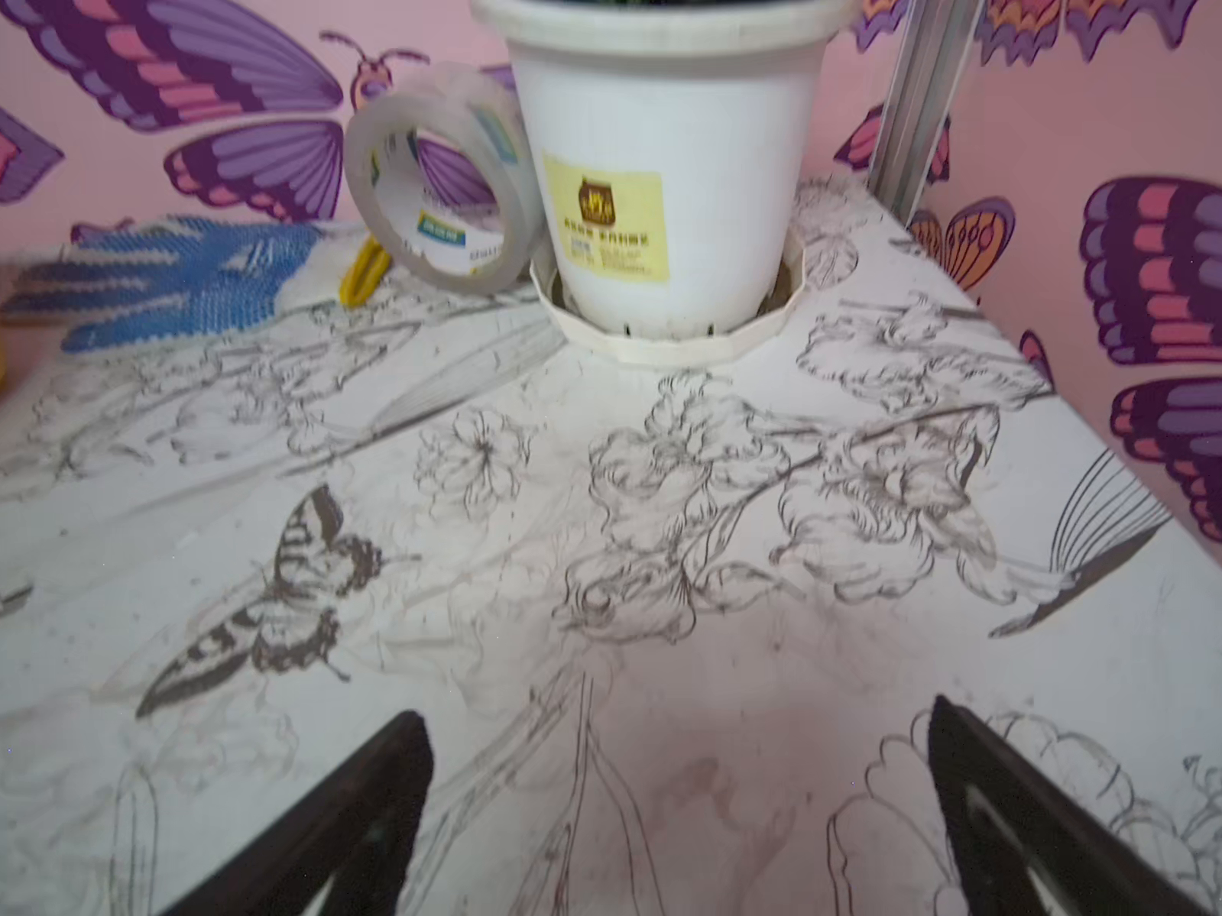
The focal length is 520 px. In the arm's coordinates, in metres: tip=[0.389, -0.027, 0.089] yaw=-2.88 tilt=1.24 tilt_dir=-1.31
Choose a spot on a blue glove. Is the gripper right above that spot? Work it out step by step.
Blue glove: at (172, 276)
Where the gripper would land: (685, 833)
Offset right in the picture ~ -0.323 m
Offset up in the picture ~ 0.267 m
Picture right, in the arm's axes = (cos(yaw), sin(yaw)) = (cos(-2.88), sin(-2.88)) = (-0.966, -0.259)
Picture up, in the arm's axes = (-sin(yaw), cos(yaw)) = (0.259, -0.966)
Move = offset right * picture right + offset up * picture up = -0.323 * (-0.966, -0.259) + 0.267 * (0.259, -0.966) = (0.381, -0.174) m
New position = tip + move = (0.389, -0.027) + (0.381, -0.174) = (0.770, -0.201) m
Distance to move = sqrt(0.381**2 + (-0.174)**2) = 0.419 m
Lined up (within 0.02 m)? 0.419 >= 0.02, so no
